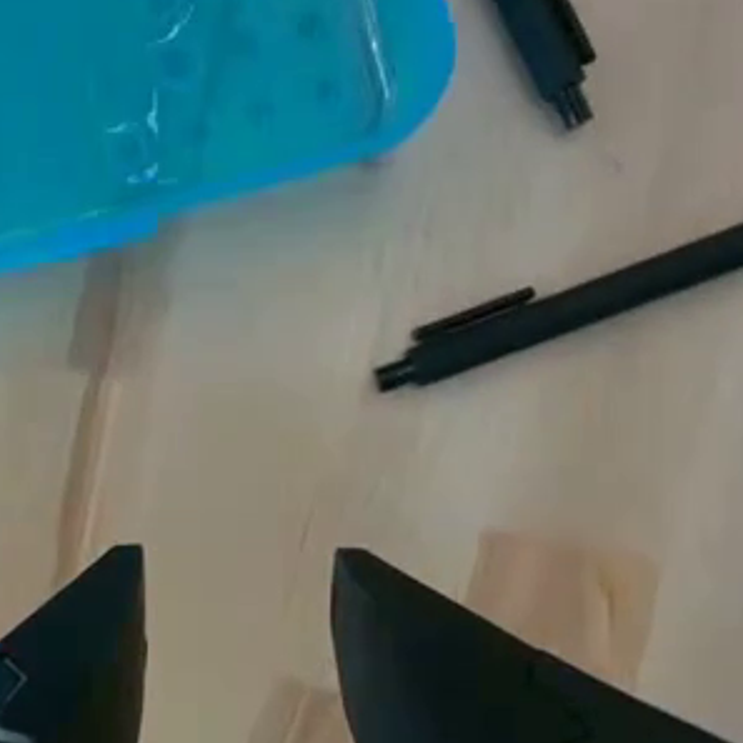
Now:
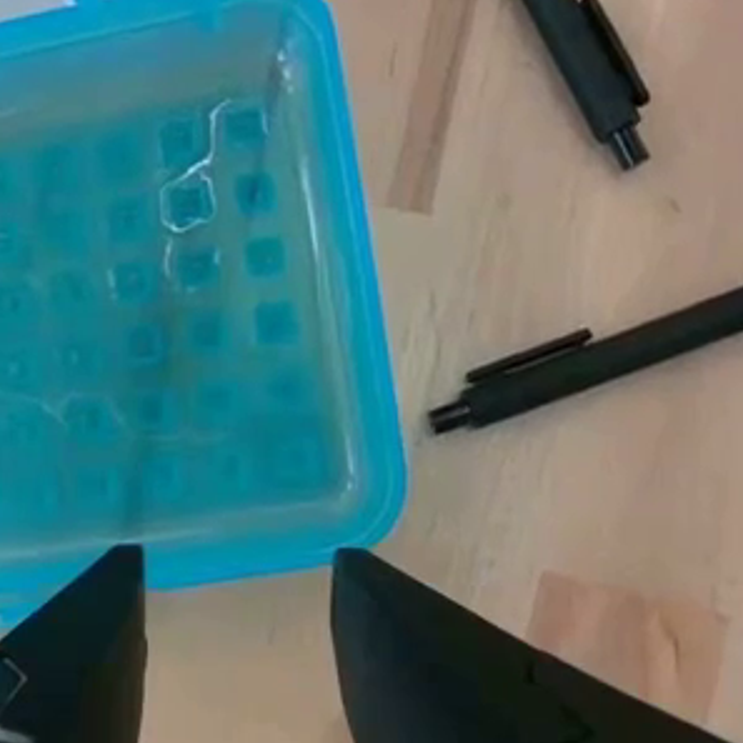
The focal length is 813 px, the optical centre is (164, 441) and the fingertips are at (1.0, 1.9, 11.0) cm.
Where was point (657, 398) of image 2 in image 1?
[597, 356]
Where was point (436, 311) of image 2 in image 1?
[382, 271]
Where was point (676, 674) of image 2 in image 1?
[610, 628]
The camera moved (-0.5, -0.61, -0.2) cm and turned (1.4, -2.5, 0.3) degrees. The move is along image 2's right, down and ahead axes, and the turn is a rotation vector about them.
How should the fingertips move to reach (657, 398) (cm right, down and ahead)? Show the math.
In image 1: (597, 356)
Lens distortion: small
Without the rotation = (597, 356) rotated by (-1.4, 2.5, -0.3) degrees = (642, 372)
Parallax in y = 372 − 398 = -26 px
Pixels from centre = 372 − 441 = -69 px
Depth = (focal length × move down − pixels from centre × move ahead) ÷ parallax = (813 × (-0.61) − (-69) × (-0.2)) ÷ (-26) = (-495.93 − 13.8) ÷ (-26) = -509.73 ÷ (-26) = 19.6 cm
Right of the camera = (x − centre x) × depth ÷ focal length = (657 − 164) × 19.6 ÷ 813 = 11.9 cm
Down from the camera = (y − centre y) × depth ÷ focal length = (398 − 441) × 19.6 ÷ 813 = -1.0 cm
From the fingertips = (right, down, depth) − fingertips = (11.9, -1.0, 19.6) − (1.0, 1.9, 11.0) = (10.9, -2.9, 8.6) cm
Between the fingers? no
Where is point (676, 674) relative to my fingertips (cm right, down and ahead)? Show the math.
In image 1: (610, 628)
Lens distortion: small, but the parallax is too slight for a reliable depth
Estimated depth ≈ 18.9 cm
Right of the camera ≈ 12.1 cm
Down from the camera ≈ 5.5 cm
From the fingertips = (right, down, depth) − fingertips = (12.1, 5.5, 18.9) − (1.0, 1.9, 11.0) = (11.1, 3.6, 7.9) cm
Between the fingers? no
